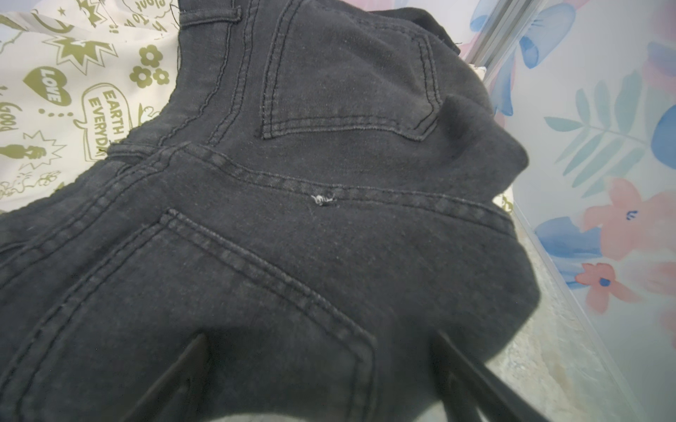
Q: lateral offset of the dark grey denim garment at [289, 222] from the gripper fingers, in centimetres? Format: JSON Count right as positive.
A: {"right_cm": -1.3}
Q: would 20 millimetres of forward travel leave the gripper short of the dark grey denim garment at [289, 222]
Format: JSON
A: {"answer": true}
